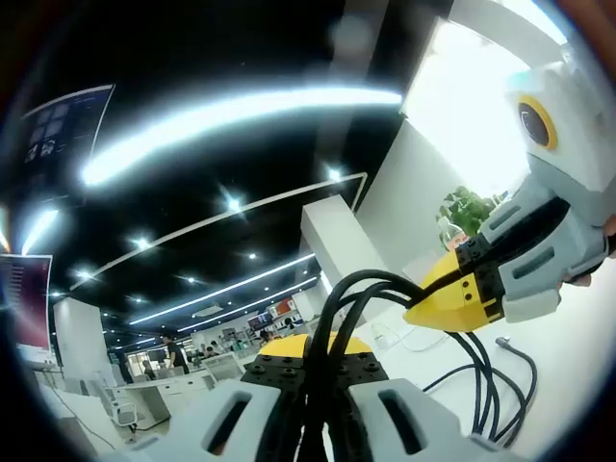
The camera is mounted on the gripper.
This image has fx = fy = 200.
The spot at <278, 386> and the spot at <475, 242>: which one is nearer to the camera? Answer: The spot at <278, 386>
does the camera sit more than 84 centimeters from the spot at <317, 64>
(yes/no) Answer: Yes
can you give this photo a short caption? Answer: robot gripper with black cables in a bright office
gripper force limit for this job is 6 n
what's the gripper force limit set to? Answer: 6 n
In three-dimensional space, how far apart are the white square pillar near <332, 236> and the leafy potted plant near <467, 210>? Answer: ~240 centimeters
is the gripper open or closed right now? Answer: looks open
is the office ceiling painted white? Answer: no, it's black
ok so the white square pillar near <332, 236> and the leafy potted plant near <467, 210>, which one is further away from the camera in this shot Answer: The white square pillar
